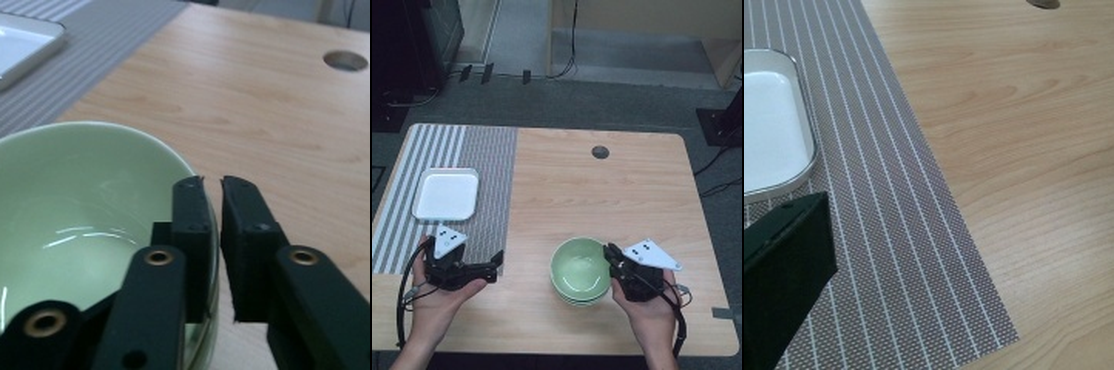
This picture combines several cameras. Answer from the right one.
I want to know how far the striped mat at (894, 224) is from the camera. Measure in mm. 218 millimeters
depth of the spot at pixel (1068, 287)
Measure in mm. 197 millimeters
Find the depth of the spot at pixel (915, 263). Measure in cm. 20.3 centimeters
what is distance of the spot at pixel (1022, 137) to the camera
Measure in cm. 27.2 centimeters
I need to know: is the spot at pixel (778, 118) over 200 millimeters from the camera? Yes
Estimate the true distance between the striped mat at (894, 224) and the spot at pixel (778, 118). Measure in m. 0.130 meters
